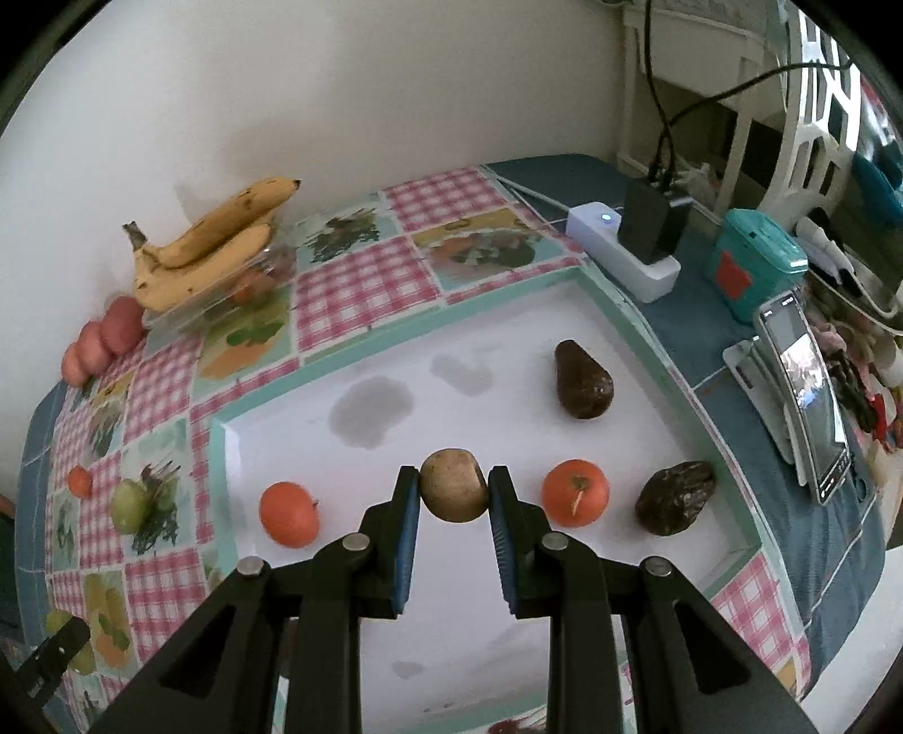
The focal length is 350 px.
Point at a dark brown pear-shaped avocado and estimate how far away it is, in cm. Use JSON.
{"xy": [584, 383], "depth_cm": 18.6}
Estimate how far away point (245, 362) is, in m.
0.265
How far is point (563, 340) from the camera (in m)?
0.236
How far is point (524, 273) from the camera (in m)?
0.269
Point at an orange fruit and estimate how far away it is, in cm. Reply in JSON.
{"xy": [575, 488], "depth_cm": 15.7}
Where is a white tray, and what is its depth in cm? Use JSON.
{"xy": [456, 663], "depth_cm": 14.4}
